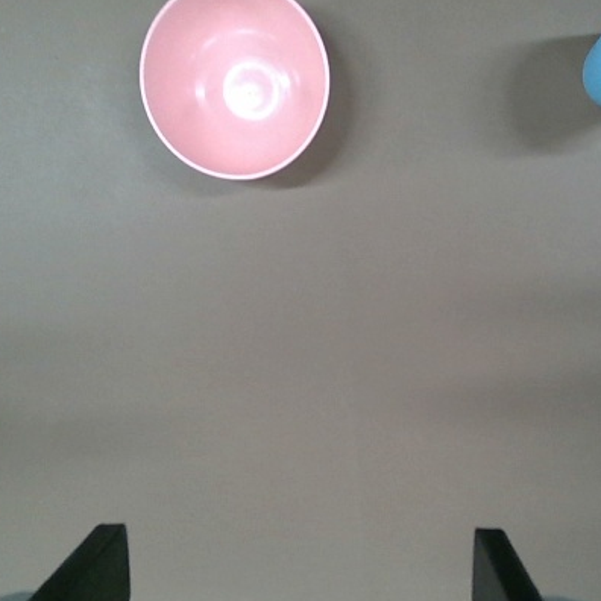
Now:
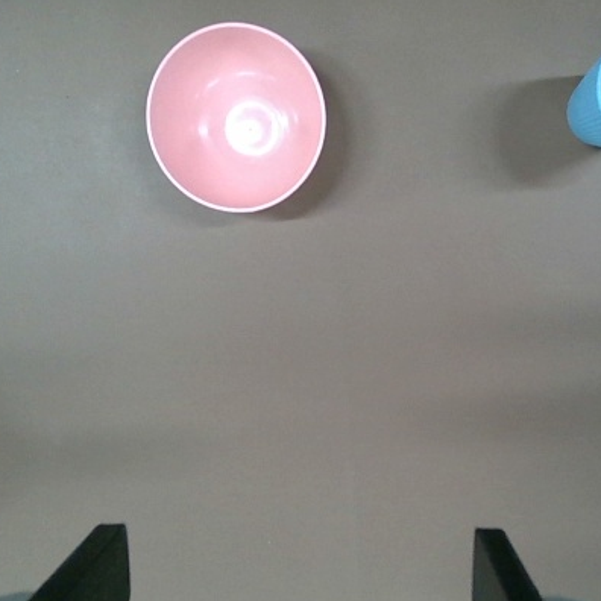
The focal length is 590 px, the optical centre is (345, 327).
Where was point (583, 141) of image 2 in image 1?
[599, 104]
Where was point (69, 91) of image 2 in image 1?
[58, 52]
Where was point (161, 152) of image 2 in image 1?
[156, 115]
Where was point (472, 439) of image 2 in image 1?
[480, 415]
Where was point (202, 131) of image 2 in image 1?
[199, 93]
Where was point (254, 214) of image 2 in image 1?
[254, 182]
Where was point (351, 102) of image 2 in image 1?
[355, 63]
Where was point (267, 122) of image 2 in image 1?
[268, 84]
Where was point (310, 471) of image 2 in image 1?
[313, 448]
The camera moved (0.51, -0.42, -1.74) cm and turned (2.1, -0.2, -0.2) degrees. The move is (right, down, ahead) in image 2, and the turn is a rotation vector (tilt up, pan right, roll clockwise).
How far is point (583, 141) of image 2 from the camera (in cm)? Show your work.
Match in image 1: (599, 104)
Lens distortion: small
Corrected for the turn = (599, 104) rotated by (-2.1, 0.2, 0.2) degrees = (599, 129)
Parallax in x = 599 - 583 = 16 px
Pixels from centre = 599 - 345 = 254 px
Depth = (focal length × move right - pixels from centre × move ahead) / parallax = (590 × 0.51 - 254 × (-1.74)) / 16 = (300.9 - (-441.96)) / 16 = 742.86 / 16 = 46.4 cm
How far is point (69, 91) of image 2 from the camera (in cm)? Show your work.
Match in image 1: (58, 52)
Lens distortion: small
Corrected for the turn = (58, 52) rotated by (-2.1, 0.2, 0.2) degrees = (66, 77)
Parallax in y = 77 - 91 = -14 px
Pixels from centre = 77 - 327 = -250 px
Depth = (focal length × move down - pixels from centre × move ahead) / parallax = (590 × (-0.42) - (-250) × (-1.74)) / (-14) = (-247.8 - 435) / (-14) = -682.8 / (-14) = 48.8 cm
